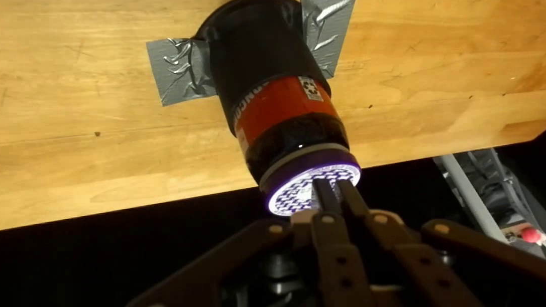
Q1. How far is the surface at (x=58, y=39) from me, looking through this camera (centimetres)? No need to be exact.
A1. about 24 cm

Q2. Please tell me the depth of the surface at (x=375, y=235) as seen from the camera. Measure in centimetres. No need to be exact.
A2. about 12 cm

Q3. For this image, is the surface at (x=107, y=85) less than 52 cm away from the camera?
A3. yes

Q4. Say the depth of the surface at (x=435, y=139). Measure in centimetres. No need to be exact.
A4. about 57 cm

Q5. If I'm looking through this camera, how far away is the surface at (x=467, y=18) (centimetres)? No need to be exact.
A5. about 36 cm

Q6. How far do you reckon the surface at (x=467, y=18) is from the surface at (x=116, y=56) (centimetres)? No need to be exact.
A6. about 32 cm

